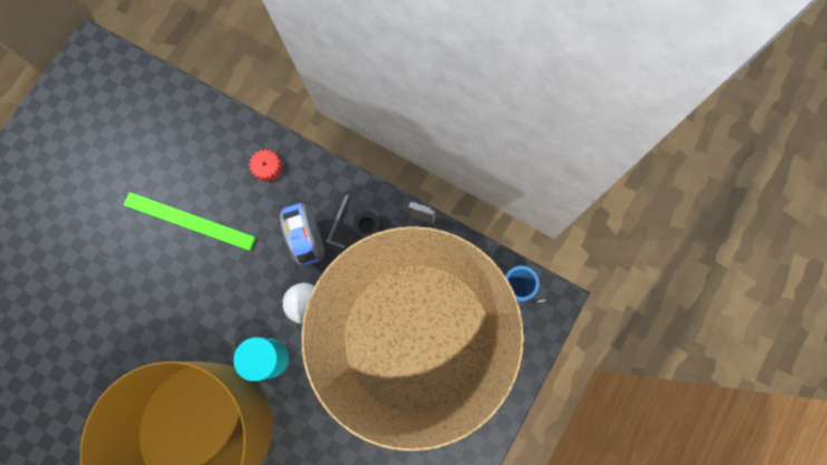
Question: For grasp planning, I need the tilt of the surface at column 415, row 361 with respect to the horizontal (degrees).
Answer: 0

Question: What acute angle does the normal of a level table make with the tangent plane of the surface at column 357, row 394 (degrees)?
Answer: 12

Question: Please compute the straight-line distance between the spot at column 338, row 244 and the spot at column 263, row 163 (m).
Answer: 0.169

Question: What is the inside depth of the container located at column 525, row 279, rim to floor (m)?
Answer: 0.069

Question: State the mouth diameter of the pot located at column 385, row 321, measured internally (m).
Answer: 0.246

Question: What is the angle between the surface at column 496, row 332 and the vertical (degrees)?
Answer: 12

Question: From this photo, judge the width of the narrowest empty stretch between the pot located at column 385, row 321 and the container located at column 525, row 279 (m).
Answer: 0.013

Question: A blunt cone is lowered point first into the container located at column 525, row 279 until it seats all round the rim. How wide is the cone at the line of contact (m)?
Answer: 0.038

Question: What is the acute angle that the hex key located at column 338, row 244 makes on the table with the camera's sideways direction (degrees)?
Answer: 69

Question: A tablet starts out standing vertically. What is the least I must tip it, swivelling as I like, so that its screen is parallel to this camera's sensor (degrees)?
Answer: 77

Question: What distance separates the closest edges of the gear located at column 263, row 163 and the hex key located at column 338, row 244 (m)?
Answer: 0.107

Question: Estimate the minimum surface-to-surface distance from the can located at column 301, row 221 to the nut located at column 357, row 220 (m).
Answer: 0.049

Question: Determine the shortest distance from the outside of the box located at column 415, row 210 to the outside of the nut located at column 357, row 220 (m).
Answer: 0.043

